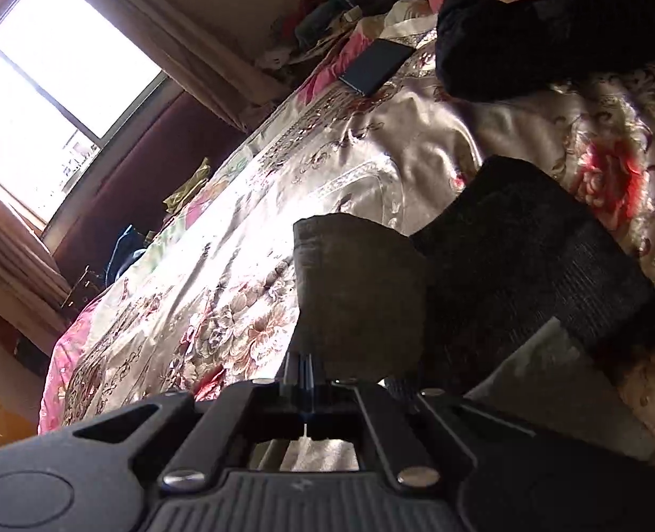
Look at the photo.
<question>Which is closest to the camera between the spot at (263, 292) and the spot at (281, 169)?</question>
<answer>spot at (263, 292)</answer>
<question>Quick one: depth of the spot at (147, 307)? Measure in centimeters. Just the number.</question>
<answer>92.4</answer>
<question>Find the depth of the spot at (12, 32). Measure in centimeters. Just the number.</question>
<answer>163.7</answer>
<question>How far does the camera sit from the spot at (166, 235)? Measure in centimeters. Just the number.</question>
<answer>121.4</answer>
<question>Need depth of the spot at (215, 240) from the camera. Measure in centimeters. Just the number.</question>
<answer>86.5</answer>
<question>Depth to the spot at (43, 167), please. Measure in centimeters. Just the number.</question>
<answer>209.9</answer>
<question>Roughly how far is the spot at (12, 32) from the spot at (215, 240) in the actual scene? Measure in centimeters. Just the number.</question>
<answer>246.8</answer>
